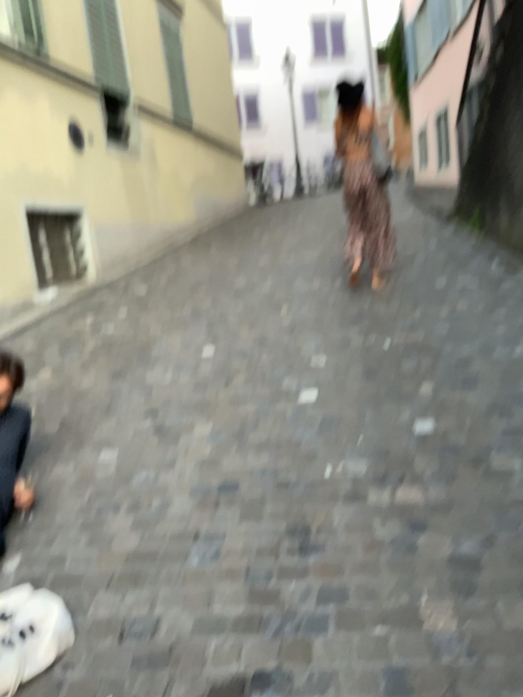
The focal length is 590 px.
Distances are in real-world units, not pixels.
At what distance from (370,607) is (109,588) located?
815 mm

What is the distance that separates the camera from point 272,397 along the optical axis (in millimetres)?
3055

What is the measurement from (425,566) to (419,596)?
14 cm

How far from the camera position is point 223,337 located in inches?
148

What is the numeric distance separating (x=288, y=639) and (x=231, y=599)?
0.82 ft

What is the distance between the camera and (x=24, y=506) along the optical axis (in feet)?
7.09

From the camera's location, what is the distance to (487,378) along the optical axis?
9.86 feet

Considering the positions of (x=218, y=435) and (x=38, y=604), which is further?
(x=218, y=435)

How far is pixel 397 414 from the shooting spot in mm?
2766

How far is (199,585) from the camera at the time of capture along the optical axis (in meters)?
1.85

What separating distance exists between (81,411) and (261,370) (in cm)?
102

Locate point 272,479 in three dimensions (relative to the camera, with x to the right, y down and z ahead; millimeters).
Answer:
(48, 552, 2346)

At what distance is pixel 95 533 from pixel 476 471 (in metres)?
1.48

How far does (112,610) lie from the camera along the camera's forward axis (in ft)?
5.79

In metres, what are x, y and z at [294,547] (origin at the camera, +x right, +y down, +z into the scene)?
(0.11, 0.69, 1.97)

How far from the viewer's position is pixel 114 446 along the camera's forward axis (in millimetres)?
2777

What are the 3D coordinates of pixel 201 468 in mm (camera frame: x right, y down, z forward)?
(-250, 543, 2504)

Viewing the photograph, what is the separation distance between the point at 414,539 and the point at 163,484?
1.02m

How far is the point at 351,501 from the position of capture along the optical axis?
85.8 inches
